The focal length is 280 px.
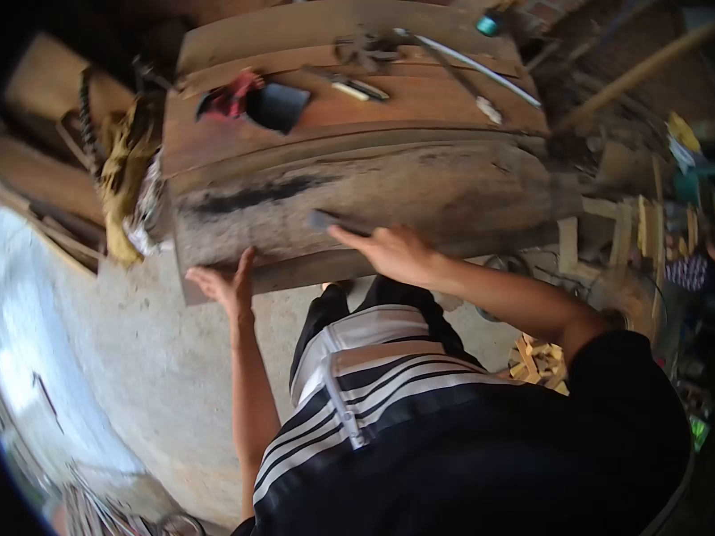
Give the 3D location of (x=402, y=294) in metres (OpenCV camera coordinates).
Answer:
(0.081, 0.049, 0.495)

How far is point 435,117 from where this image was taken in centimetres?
47.1

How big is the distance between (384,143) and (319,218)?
0.183m

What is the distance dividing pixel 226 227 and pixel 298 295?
82.1cm

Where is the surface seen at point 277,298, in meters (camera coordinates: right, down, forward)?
(-0.371, 0.141, 1.231)

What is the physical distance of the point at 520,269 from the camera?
1.320 m

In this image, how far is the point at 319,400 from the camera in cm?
20.9

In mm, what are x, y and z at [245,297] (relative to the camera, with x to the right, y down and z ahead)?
(-178, 46, 408)

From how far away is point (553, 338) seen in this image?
26.0 centimetres

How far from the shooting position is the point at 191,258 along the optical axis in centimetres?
44.5

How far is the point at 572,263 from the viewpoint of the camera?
1.226 metres

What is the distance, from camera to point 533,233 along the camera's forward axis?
0.533 meters

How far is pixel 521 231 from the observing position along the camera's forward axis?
0.523 meters

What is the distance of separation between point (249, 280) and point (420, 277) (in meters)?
0.271

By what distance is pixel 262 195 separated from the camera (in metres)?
0.447

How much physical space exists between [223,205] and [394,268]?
1.052 feet

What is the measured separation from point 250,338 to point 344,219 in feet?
0.812
